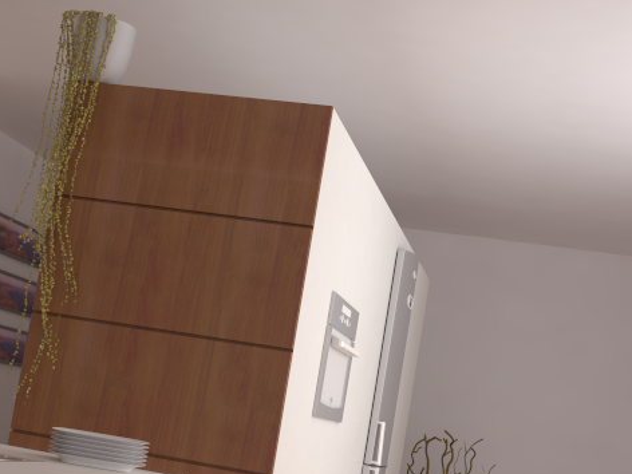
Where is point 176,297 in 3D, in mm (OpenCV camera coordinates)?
(-455, 198, 3837)

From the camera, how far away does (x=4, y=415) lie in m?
8.00

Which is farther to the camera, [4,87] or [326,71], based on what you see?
[4,87]

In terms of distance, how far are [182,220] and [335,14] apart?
110cm

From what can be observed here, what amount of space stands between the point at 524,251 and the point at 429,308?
0.77 metres

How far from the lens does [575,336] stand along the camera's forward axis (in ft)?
27.0

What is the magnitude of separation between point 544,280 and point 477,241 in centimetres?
54

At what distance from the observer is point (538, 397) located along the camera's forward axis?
8.18 m

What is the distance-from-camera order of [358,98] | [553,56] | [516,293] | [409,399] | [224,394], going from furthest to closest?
[516,293] → [409,399] → [358,98] → [553,56] → [224,394]

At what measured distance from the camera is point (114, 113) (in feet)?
13.1

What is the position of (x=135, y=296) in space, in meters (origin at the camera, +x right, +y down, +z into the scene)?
(-0.59, 0.19, 3.86)

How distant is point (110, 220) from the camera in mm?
3929

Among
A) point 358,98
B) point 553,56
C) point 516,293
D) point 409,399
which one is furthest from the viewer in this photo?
point 516,293

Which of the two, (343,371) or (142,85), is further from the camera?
(142,85)

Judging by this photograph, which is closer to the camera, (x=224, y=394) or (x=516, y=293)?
(x=224, y=394)

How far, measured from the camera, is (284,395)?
12.2ft

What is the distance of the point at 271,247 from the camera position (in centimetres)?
381

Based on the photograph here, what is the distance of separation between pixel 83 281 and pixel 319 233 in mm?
796

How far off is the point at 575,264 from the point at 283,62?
380 cm

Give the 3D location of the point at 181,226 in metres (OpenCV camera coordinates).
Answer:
(-0.44, -0.03, 3.88)

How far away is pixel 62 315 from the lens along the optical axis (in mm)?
3917

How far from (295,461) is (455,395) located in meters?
4.41

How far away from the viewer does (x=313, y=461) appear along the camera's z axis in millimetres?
4360
